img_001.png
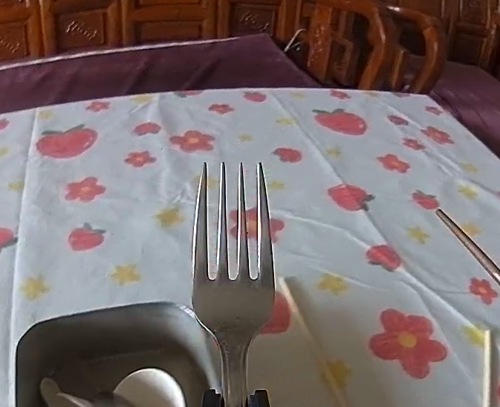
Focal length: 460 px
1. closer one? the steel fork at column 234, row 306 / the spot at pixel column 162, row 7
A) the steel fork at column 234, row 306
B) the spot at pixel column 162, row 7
A)
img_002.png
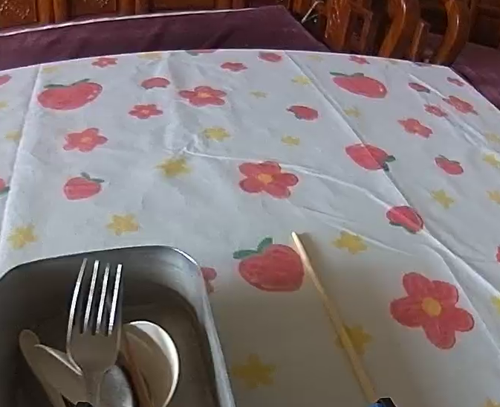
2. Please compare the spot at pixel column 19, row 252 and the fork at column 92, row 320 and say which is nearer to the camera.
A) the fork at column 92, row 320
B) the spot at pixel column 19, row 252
A)
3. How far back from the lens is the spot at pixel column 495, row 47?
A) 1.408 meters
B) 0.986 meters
A)
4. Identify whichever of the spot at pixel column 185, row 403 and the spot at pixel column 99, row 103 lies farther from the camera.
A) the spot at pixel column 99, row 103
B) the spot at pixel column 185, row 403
A)
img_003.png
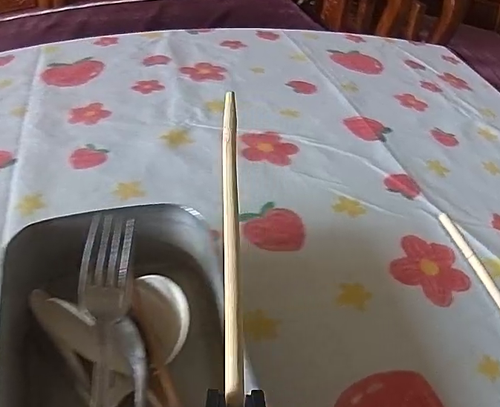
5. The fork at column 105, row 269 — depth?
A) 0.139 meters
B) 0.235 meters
B)
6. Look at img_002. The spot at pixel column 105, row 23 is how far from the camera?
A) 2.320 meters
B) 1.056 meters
B)
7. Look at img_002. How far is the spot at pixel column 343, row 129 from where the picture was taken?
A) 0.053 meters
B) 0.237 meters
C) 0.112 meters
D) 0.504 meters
D)
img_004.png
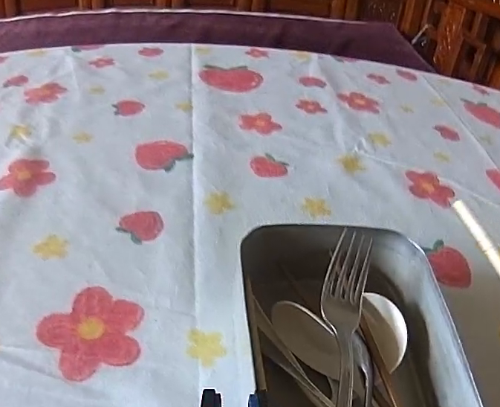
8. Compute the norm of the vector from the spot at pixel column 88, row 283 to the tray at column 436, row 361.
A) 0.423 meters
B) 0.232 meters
B)
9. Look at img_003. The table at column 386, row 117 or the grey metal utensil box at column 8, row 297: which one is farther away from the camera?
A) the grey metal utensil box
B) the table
B)
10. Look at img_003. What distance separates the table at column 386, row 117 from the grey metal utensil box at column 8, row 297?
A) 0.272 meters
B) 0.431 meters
B)
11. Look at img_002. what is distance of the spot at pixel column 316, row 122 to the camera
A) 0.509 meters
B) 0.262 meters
A)
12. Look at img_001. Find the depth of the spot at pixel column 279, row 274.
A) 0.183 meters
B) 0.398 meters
B)
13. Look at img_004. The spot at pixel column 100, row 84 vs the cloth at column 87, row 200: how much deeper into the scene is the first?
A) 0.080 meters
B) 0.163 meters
B)
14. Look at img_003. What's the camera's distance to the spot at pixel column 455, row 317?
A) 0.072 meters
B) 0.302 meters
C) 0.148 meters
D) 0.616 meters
B)
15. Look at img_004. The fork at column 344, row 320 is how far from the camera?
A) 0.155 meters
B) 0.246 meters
B)
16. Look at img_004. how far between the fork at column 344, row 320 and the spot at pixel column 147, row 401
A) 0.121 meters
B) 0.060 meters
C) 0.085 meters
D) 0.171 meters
A)
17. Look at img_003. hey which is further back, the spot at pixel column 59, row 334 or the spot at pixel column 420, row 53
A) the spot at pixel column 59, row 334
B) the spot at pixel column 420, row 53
B)
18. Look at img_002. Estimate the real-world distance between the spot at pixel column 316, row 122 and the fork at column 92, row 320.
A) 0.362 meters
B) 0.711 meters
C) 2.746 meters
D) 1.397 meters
A)
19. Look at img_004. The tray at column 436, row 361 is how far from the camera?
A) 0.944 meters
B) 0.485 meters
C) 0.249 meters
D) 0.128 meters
C)
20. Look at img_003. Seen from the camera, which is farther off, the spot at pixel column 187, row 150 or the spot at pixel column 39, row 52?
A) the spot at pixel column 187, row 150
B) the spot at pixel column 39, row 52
B)
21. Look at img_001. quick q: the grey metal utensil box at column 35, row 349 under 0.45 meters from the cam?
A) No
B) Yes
B)
